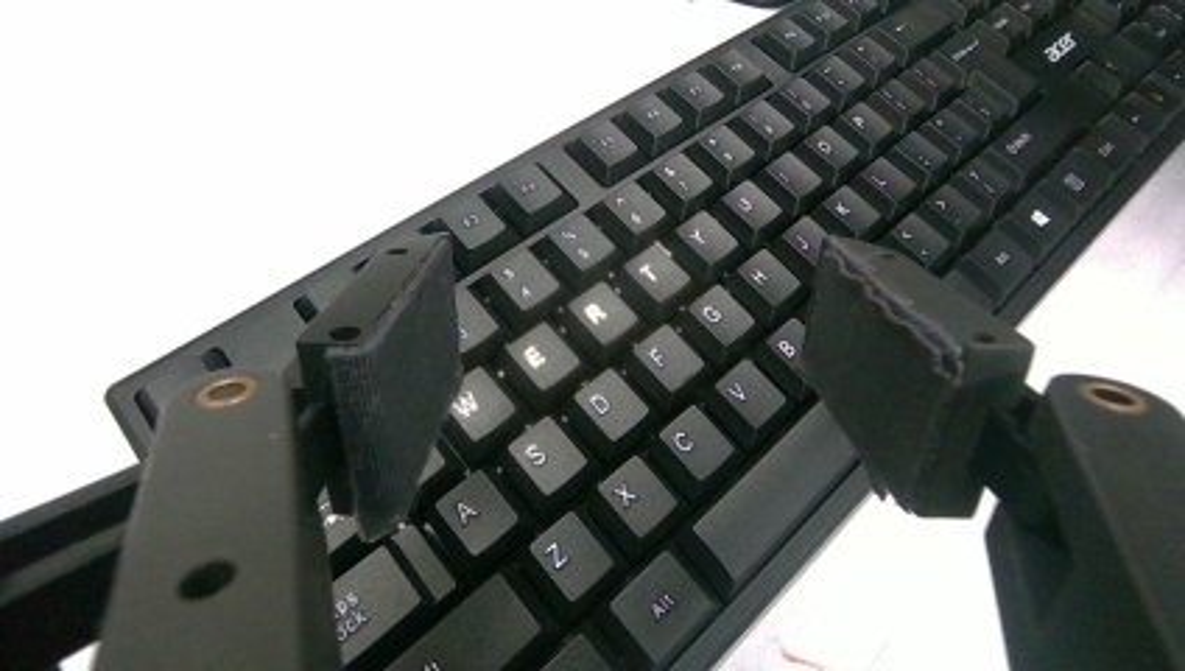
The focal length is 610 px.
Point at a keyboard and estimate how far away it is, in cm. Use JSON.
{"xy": [948, 130], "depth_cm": 19.9}
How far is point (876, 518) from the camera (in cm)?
15.3
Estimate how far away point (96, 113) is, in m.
0.18
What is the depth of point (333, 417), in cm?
7.9
